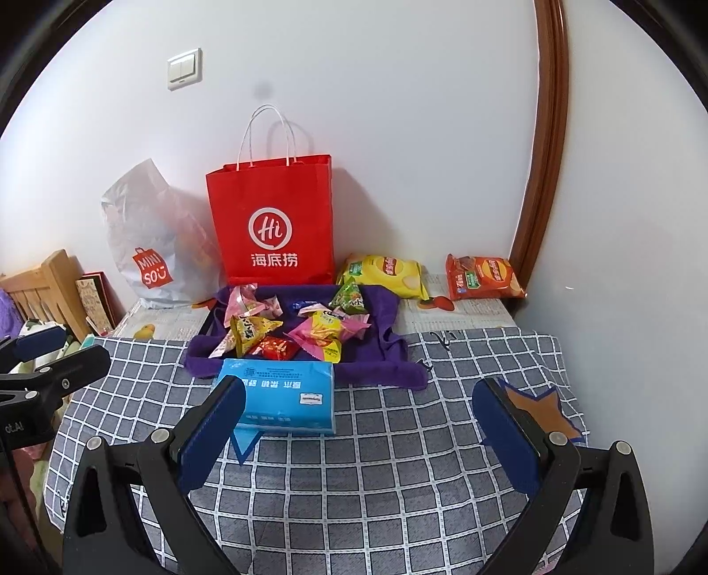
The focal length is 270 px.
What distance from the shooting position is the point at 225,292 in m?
0.507

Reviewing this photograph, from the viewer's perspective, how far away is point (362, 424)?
336 millimetres

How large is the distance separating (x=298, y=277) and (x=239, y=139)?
0.320 metres

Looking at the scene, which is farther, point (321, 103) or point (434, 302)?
point (434, 302)

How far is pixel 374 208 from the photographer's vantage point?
1.856ft

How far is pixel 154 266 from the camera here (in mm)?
445

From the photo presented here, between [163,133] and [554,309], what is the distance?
38.54 inches

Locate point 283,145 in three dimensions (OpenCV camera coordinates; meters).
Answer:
(-0.154, -0.314, 0.469)

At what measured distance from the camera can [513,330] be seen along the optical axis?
478mm

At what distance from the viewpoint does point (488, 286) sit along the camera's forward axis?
565mm

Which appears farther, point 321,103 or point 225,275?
point 225,275

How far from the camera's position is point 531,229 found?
21.78 inches

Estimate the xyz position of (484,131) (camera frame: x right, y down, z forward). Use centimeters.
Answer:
(26.6, -36.3, 45.3)

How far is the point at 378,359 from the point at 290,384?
15.0 cm

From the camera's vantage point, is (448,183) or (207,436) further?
(448,183)

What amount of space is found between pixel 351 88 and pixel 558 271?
1.916 feet

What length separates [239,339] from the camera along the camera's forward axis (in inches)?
16.04
